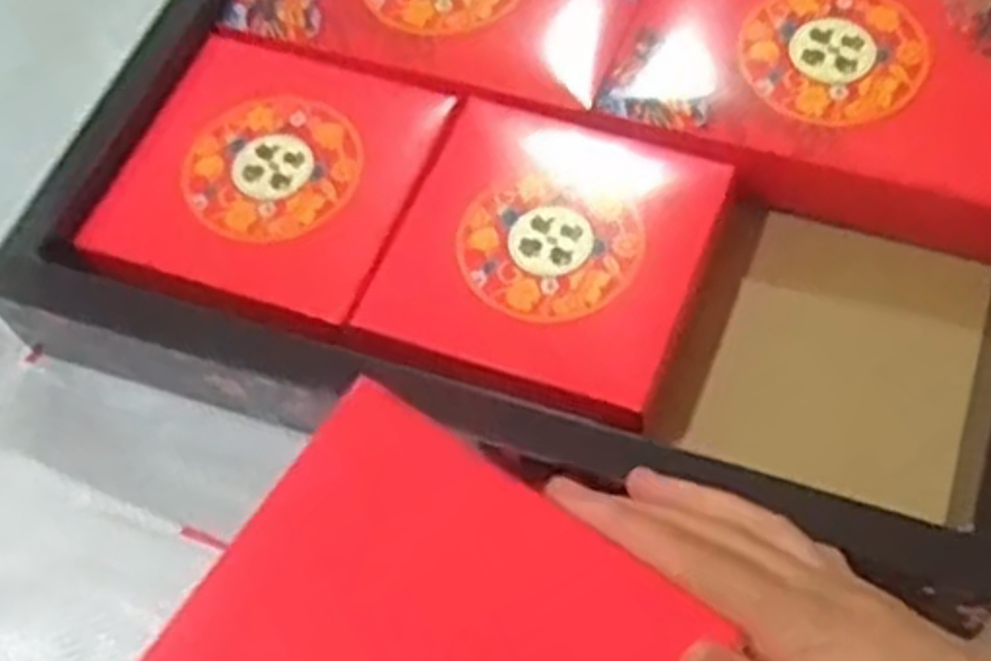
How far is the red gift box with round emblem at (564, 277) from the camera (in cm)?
54.7
